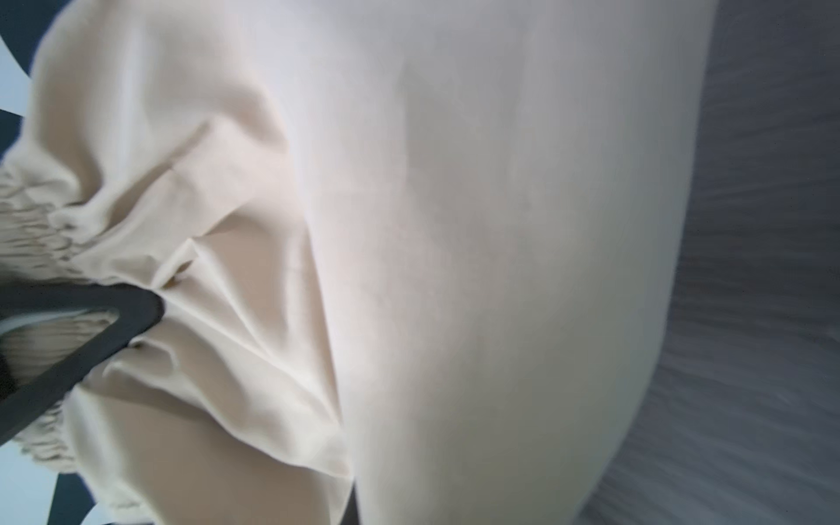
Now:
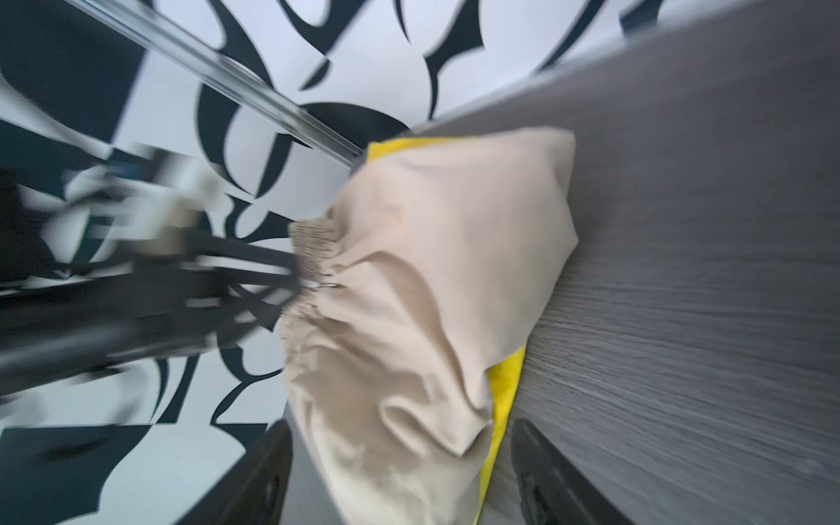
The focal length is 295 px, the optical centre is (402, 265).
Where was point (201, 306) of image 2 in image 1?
moved
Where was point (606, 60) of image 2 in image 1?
out of view
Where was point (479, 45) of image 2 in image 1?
out of view
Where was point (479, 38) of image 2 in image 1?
out of view
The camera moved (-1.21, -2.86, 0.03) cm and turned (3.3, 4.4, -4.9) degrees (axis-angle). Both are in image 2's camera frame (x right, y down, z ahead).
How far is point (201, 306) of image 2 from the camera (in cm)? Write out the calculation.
Match in image 1: it moved, so can't triangulate
Depth by eye: about 18.0 cm
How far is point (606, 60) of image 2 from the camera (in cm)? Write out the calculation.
Match in image 1: out of view, so can't triangulate
Depth by eye: about 21.8 cm
